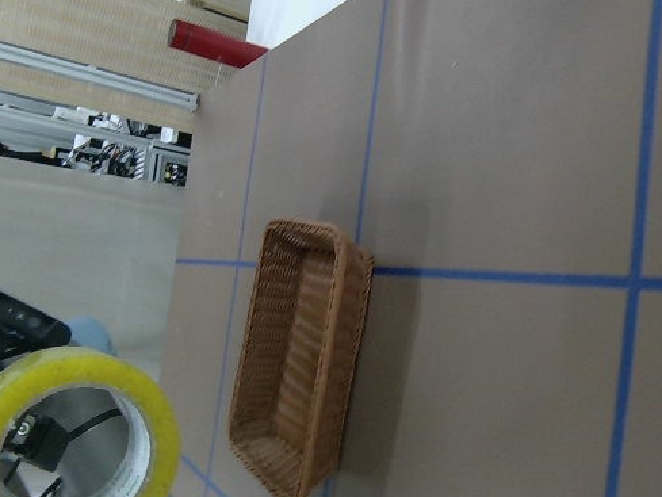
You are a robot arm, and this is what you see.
For this photo, is point (106, 248) or point (198, 293) closer to the camera?
Answer:
point (198, 293)
the depth at point (96, 14)?
Answer:
181 cm
Say whether point (293, 275) sits closer to the lens than point (561, 335) does. (yes/no)
Answer:
no
How far away does point (94, 293) sit from the point where this was shot?
Answer:
197 cm
Is point (386, 385) less than 40 cm away from where the picture was taken? (yes/no)
Answer:
no
I want to know how far point (386, 385) is from point (293, 275).
Answer:
26 cm
